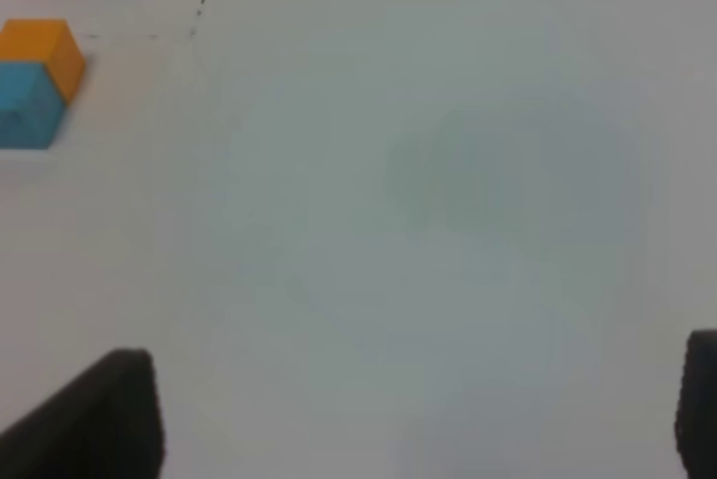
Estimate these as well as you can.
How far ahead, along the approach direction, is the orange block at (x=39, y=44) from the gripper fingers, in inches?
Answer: Around 12.3 in forward.
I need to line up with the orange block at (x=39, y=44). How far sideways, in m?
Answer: About 0.196 m to the left, I think.
